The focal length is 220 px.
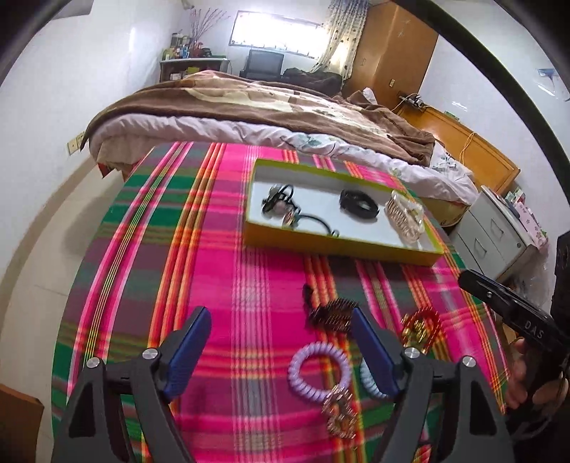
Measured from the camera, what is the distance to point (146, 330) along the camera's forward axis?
5.73 inches

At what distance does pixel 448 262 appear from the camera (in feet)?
1.00

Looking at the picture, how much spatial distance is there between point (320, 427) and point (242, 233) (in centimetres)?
20.7

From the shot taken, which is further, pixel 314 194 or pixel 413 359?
pixel 314 194

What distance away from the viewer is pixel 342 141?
71.4cm

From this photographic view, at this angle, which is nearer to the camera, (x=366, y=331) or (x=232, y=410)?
(x=366, y=331)

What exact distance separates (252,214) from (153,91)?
2.613 ft

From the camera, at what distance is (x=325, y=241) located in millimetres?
226

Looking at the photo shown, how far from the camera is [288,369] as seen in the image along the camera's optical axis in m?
0.15

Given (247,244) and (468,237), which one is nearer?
(247,244)

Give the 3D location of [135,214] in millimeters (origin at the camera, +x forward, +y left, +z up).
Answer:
(223, 180, 43)

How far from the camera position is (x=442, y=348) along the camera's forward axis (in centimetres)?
19.0

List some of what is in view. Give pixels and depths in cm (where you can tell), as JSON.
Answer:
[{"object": "bed", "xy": [249, 110], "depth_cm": 72.6}, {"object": "gold clip", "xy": [338, 413], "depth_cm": 13.3}, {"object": "red-gold bangle", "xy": [422, 326]}, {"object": "black band", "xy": [358, 203]}, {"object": "purple coil tie", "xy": [319, 369]}, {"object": "dark comb clip", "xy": [331, 313], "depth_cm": 18.8}]

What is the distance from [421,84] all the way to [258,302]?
265.1cm

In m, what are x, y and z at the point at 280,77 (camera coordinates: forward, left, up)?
(2.017, 0.020, 2.033)

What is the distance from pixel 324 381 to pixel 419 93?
2612mm

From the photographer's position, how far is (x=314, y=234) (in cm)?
21.8

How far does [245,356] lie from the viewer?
0.15 m
